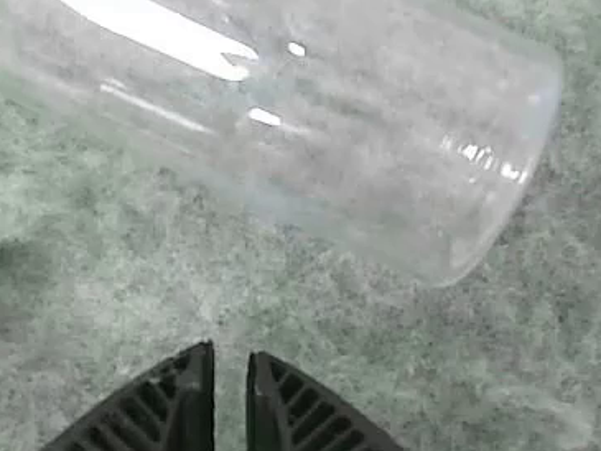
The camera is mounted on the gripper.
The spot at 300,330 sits 143 millimeters from the camera.
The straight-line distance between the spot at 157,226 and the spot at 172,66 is 33 millimeters.
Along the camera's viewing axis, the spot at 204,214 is 145 millimeters out.
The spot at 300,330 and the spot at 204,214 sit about 29 millimeters from each other.
